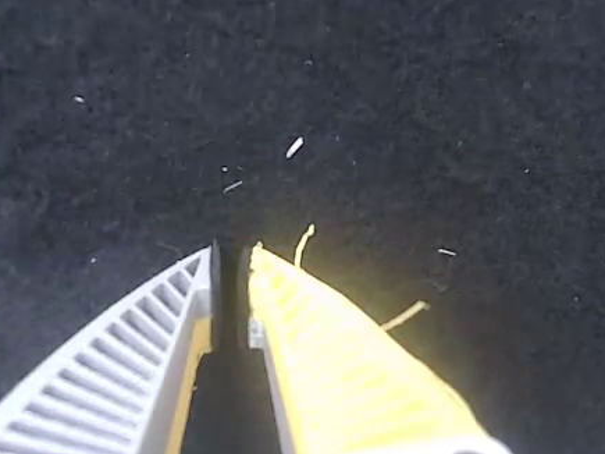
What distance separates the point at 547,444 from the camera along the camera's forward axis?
0.159 meters

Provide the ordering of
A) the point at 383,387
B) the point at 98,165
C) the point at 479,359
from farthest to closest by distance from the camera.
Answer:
1. the point at 479,359
2. the point at 98,165
3. the point at 383,387

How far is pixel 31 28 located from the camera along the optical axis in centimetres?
12.4

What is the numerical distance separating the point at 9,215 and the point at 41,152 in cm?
1.4

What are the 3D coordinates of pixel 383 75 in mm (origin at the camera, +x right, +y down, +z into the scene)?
(18, -33, 138)

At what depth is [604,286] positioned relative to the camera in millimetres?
155

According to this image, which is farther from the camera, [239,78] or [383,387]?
[239,78]

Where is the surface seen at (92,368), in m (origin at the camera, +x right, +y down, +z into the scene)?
(-0.031, 0.021, 0.095)

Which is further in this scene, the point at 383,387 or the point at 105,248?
the point at 105,248

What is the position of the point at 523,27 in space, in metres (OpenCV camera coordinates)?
(0.050, -0.045, 0.142)

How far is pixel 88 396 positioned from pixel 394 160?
0.269 feet

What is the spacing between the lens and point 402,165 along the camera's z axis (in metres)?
0.142

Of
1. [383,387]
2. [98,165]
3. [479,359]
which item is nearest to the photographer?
[383,387]

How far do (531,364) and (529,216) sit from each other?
1.38 inches

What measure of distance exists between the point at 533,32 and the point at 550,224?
0.044 meters

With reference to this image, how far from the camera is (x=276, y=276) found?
0.120m

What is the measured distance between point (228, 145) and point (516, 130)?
0.066 metres

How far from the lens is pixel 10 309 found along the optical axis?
132 millimetres

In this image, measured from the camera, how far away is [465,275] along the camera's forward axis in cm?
14.8

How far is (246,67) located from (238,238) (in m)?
0.037

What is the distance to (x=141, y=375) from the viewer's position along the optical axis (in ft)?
0.307

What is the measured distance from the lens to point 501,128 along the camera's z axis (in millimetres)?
144
